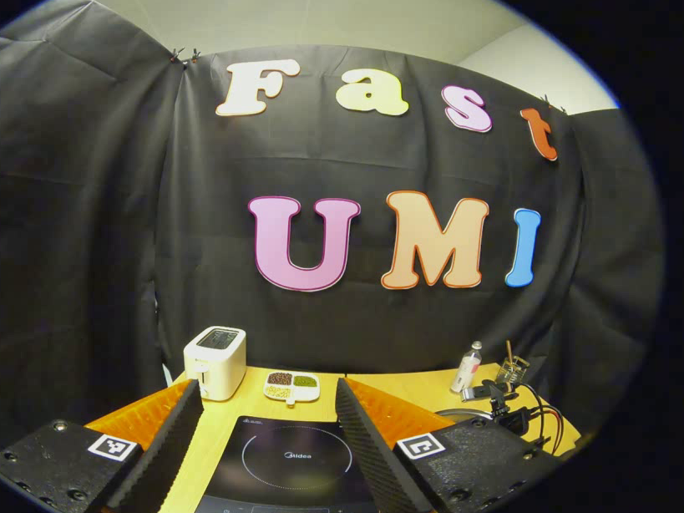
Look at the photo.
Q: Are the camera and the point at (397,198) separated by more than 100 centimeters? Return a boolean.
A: false
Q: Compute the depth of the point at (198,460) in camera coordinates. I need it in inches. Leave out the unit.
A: 11.8
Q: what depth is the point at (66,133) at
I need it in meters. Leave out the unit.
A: 0.293
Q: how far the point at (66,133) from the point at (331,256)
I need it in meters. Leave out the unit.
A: 0.800
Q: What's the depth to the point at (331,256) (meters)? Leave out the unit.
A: 0.739
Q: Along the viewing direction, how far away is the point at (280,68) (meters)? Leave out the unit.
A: 0.696
